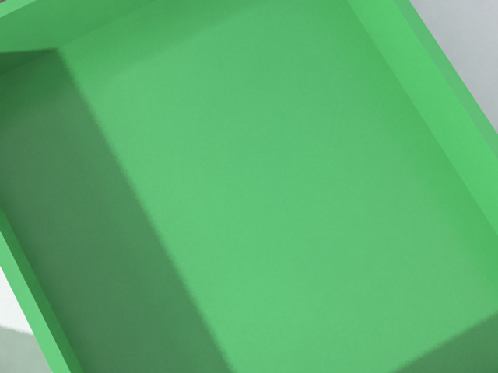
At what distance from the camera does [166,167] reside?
1.463 feet

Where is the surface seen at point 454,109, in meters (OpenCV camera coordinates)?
(0.085, -0.032, 0.413)

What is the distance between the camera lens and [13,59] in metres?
0.450

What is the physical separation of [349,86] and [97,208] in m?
0.128

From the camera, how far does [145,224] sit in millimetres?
438

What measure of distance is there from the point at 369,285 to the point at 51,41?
181 millimetres

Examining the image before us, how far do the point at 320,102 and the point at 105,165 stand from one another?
4.01 inches

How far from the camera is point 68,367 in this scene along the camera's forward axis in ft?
1.227

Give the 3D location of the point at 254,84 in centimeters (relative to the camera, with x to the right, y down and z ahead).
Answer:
(0.3, -4.7, 45.8)

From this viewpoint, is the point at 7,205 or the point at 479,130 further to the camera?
the point at 7,205

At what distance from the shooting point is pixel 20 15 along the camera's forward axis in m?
0.420

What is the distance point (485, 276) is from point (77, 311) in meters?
0.177

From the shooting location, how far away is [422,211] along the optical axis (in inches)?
17.35

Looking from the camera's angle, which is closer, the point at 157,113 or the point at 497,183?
the point at 497,183

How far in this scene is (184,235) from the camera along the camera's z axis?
0.437 m

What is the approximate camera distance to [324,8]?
46.9 centimetres

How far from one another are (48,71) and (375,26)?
0.152 m

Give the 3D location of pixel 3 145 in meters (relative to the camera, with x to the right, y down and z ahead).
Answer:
(-0.111, -0.018, 0.448)

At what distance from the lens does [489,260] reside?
1.426 feet

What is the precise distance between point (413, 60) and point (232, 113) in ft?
0.280
